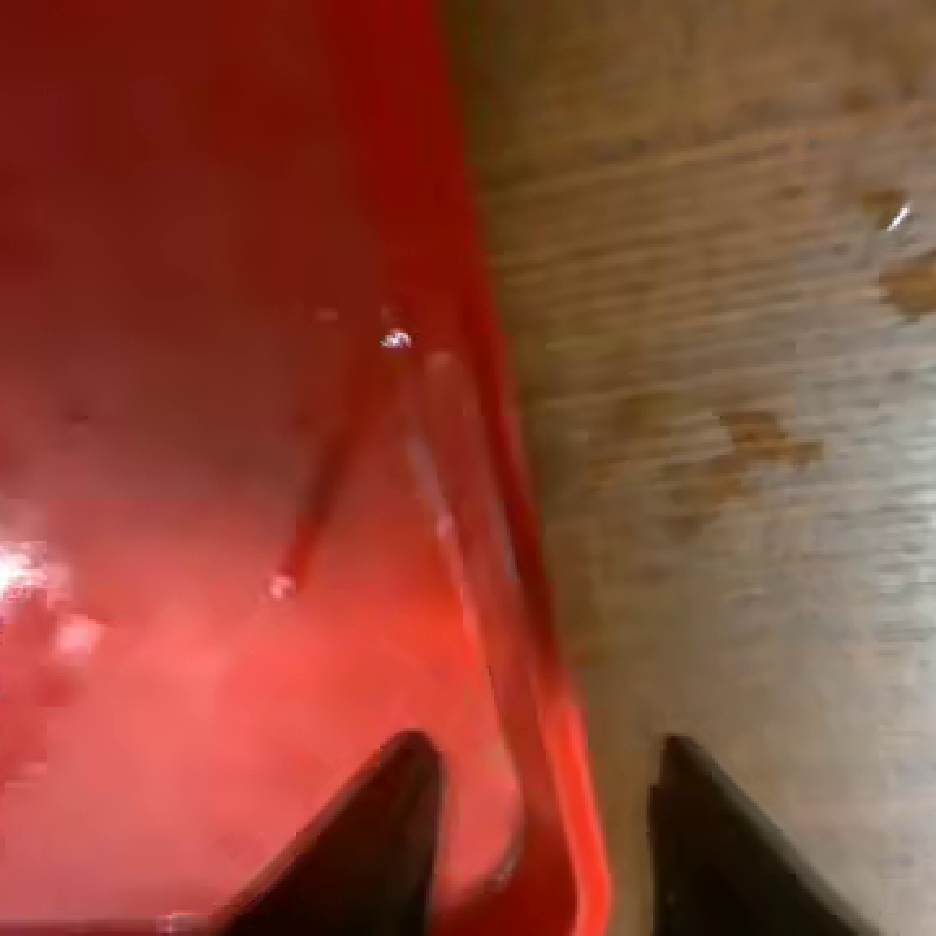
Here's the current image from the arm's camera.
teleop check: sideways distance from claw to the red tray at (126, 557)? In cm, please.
left 6.4cm

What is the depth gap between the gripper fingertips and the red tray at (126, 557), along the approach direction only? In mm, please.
approximately 39mm

